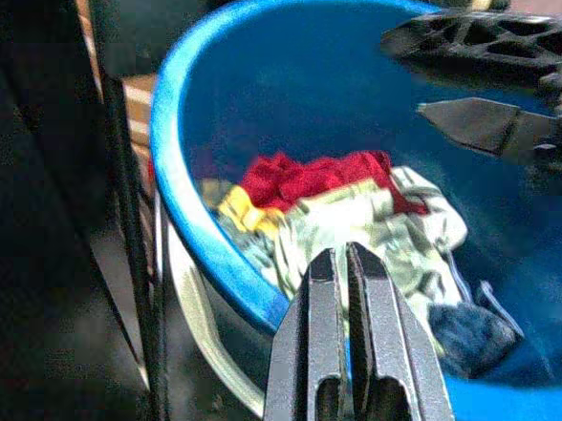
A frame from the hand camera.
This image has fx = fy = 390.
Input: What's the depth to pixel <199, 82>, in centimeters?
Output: 22.9 centimetres.
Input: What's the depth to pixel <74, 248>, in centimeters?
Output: 36.3 centimetres.
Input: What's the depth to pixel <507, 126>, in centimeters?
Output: 16.6 centimetres.
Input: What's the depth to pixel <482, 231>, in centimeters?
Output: 36.8 centimetres.
